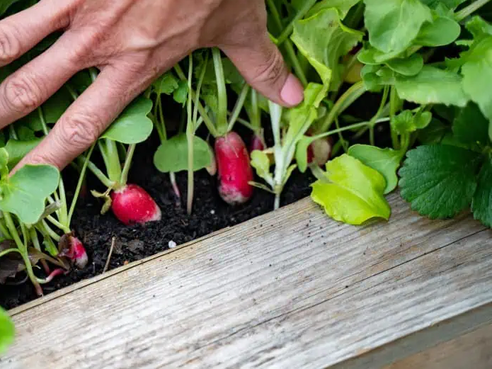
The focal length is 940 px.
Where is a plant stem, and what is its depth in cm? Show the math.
Pixel: (190, 142)
Edges: (190, 214), (191, 54)
Apparent size = √((191 - 190)² + (214 - 54)²) = 160 px
Real size ≈ 8.6 cm
Distance = focal length · real size / apparent size = 940 · 8.6 / 160 = 50.5 cm
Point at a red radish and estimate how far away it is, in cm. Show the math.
Pixel: (233, 169)
Edges: (229, 132), (238, 203)
Apparent size = √((238 - 229)² + (203 - 132)²) = 72 px
Real size ≈ 4.0 cm
Distance = focal length · real size / apparent size = 940 · 4.0 / 72 = 52.2 cm
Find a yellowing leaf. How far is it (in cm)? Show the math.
Pixel: (351, 192)
Edges: (321, 178), (390, 212)
Apparent size = √((390 - 321)² + (212 - 178)²) = 77 px
Real size ≈ 3.9 cm
Distance = focal length · real size / apparent size = 940 · 3.9 / 77 = 47.6 cm
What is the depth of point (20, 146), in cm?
49.2
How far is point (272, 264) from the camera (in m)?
0.466
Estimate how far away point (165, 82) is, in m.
0.498
